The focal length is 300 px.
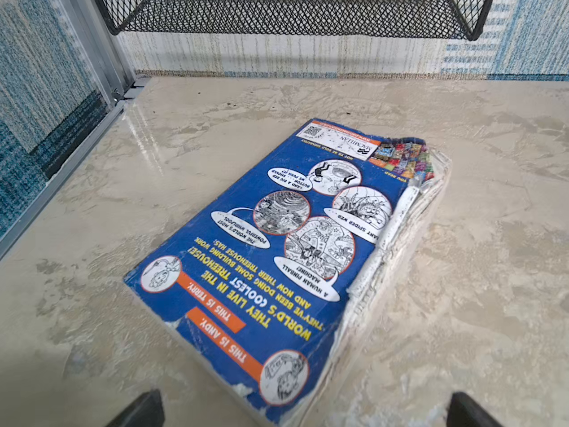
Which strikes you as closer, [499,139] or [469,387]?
[469,387]

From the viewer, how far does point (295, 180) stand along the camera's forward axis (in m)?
0.22

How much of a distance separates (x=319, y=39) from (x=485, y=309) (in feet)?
1.10

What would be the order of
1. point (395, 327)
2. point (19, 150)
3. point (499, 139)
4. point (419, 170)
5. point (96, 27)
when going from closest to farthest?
1. point (395, 327)
2. point (419, 170)
3. point (499, 139)
4. point (19, 150)
5. point (96, 27)

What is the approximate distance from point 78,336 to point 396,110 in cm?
32.6

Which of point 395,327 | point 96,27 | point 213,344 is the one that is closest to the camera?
point 213,344

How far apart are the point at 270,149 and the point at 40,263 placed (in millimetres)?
192

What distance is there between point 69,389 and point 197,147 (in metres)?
0.20

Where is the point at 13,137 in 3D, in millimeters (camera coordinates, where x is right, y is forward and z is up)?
(-267, 318, 71)

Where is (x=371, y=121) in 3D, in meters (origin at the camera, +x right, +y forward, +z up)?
(0.092, 0.310, 0.092)

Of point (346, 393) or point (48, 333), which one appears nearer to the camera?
point (346, 393)

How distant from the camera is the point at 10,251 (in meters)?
0.23

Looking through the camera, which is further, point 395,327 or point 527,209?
point 527,209

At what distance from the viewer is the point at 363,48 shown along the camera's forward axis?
378 mm

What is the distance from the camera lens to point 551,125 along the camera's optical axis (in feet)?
0.94

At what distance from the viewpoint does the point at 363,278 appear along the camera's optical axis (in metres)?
0.16

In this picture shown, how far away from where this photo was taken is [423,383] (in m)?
0.15

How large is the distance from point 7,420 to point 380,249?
0.21 meters

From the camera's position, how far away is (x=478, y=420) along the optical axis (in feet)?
0.24

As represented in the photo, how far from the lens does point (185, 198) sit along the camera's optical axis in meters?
0.26

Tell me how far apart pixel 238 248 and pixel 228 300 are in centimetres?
3.2

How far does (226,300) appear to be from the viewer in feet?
0.53

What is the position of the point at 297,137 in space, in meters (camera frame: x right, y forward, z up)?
(0.011, 0.258, 0.062)
